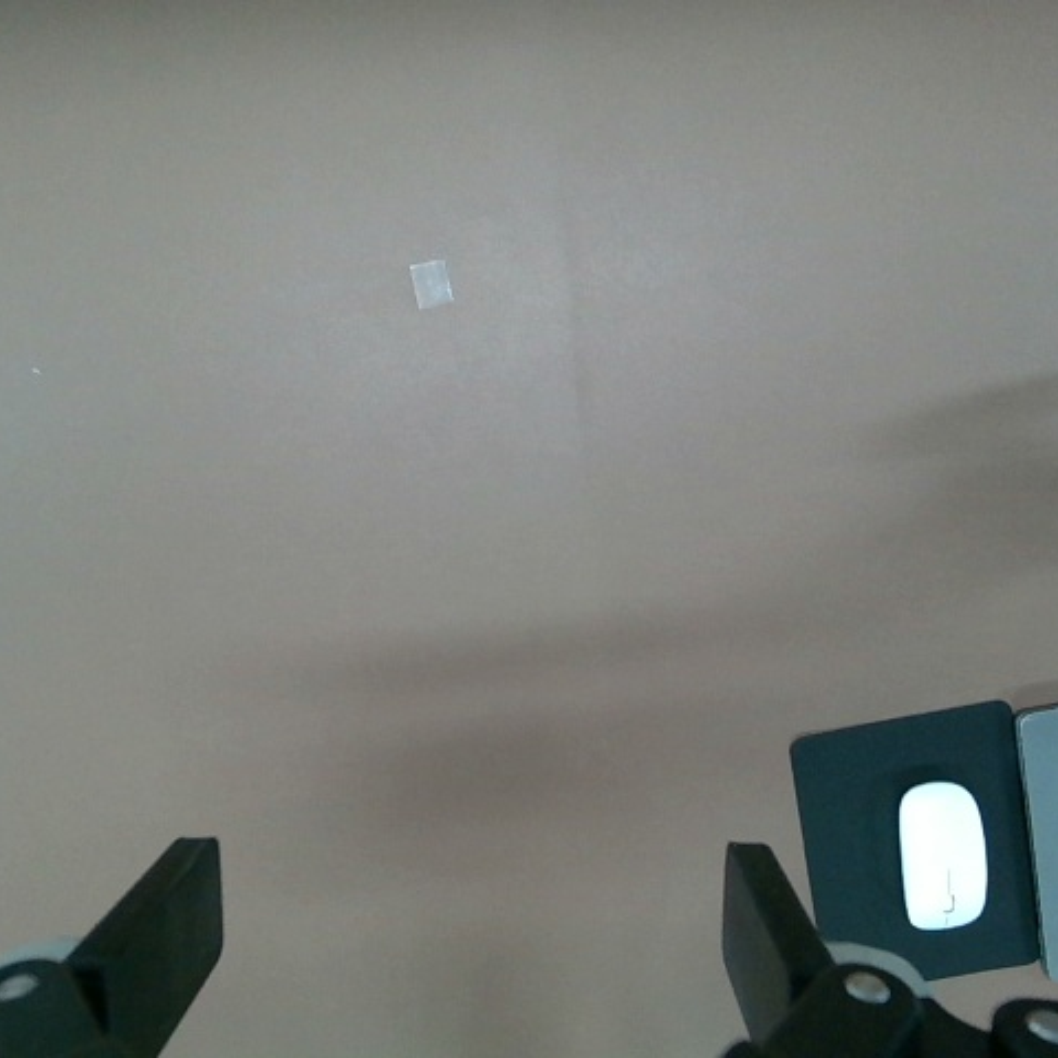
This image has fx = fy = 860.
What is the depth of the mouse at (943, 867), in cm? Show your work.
Physical size ≈ 11.2 cm
Opposite edges: (943, 781), (943, 929)
Apparent size = 929 − 781 = 148 px
Distance from the camera = focal length × physical size ÷ apparent size = 860 × 11.2 ÷ 148 = 65.1 cm
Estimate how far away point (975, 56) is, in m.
0.560
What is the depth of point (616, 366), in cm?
58.5
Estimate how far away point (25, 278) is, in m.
0.578
